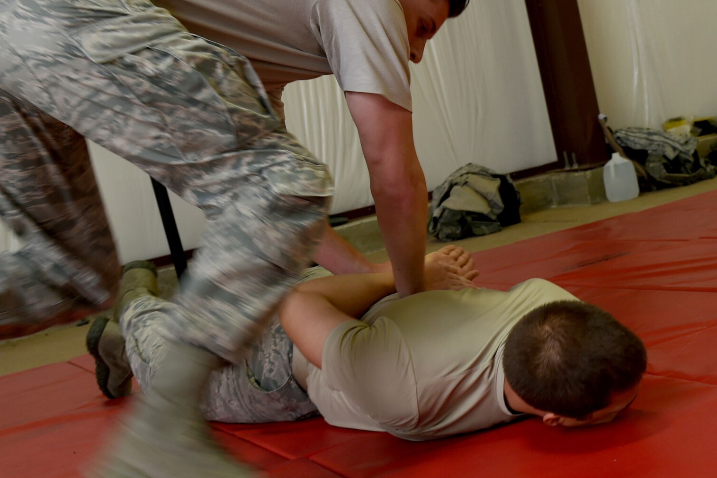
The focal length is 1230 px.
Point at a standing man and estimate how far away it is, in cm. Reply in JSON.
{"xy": [168, 113], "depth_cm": 198.0}
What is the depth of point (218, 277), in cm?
192.7
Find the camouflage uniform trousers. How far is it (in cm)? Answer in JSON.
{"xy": [133, 103], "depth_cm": 198.9}
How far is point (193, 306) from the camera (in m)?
1.936
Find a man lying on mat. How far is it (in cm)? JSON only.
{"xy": [403, 356], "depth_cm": 221.8}
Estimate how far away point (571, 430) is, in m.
2.173
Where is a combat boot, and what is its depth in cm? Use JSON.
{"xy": [186, 451], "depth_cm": 188.1}
